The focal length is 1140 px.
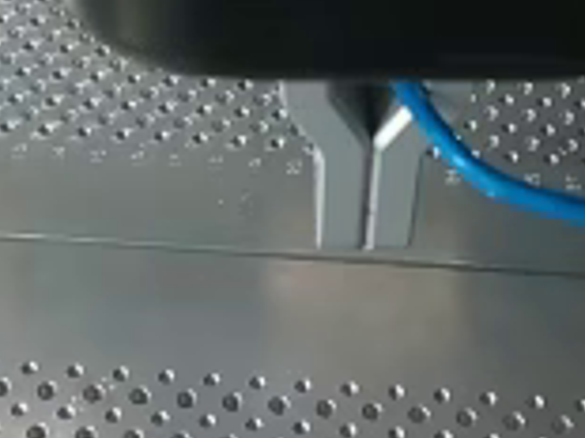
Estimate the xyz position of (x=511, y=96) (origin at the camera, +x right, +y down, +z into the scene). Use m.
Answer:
(0.117, -0.066, 0.610)

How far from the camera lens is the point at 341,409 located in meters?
0.494

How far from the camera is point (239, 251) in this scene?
54.2 centimetres

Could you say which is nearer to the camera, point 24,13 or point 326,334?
point 326,334

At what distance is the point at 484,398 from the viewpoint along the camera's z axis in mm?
499

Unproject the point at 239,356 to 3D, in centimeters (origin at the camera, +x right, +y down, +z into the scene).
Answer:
(-2.3, 6.1, 50.8)

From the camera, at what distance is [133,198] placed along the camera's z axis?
0.561 m

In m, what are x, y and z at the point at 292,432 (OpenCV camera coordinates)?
(0.000, 0.089, 0.486)

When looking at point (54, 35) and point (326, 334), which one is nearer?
point (326, 334)

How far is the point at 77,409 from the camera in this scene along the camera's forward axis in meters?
0.490

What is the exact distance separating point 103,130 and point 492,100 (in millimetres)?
205

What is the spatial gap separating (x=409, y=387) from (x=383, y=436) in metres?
0.027

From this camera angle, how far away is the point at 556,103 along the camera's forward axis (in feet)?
1.992

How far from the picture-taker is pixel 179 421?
0.488 meters

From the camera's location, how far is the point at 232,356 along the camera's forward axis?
508 millimetres

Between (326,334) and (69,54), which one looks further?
(69,54)

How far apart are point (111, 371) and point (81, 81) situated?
18.0 centimetres

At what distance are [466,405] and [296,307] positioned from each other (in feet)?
0.286

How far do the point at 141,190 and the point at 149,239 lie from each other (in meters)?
0.031

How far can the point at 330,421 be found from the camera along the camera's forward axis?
490mm

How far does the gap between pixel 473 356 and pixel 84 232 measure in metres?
0.191
